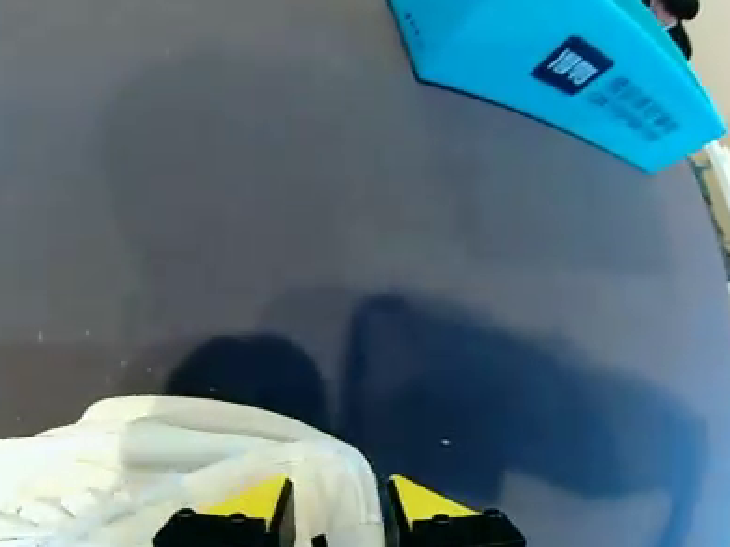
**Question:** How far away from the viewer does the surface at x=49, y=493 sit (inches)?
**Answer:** 3.6 inches

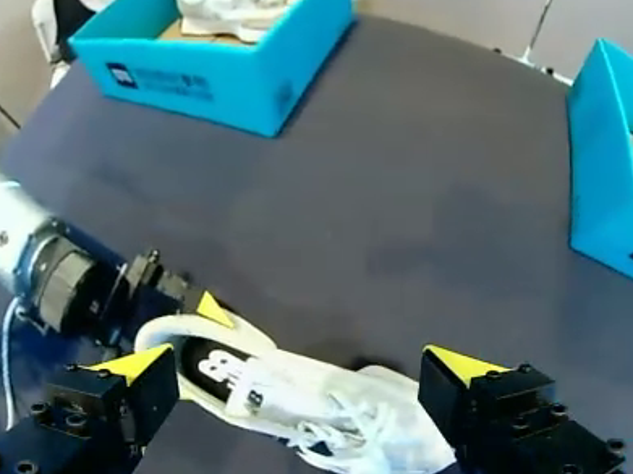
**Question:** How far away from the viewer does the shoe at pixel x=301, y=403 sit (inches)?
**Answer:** 8.8 inches

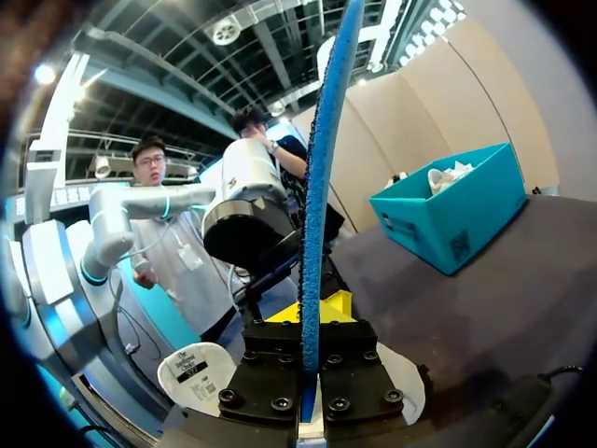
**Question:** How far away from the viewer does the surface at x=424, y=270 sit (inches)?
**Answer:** 13.2 inches

